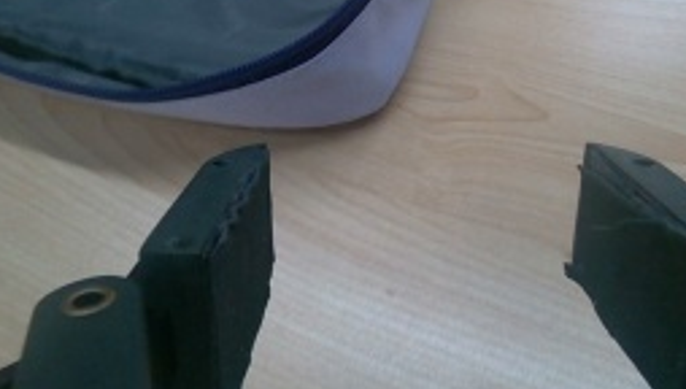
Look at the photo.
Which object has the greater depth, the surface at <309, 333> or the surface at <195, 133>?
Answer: Of the surface at <309, 333> and the surface at <195, 133>, the one with the larger depth is the surface at <195, 133>.
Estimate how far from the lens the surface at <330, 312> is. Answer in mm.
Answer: Relative to the camera, the surface at <330, 312> sits at a depth of 174 mm.
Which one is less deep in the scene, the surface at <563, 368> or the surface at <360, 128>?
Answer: The surface at <563, 368> and the surface at <360, 128> differ in depth, and the closer of them is the surface at <563, 368>.
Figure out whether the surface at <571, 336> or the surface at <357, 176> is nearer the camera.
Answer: Of the surface at <357, 176> and the surface at <571, 336>, nearest the camera position is the surface at <571, 336>.
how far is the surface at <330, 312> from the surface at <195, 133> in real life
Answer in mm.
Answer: Measured point to point, the surface at <195, 133> and the surface at <330, 312> are 84 mm apart.
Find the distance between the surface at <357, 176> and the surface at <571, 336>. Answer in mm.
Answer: From the surface at <357, 176> to the surface at <571, 336> it is 81 mm.
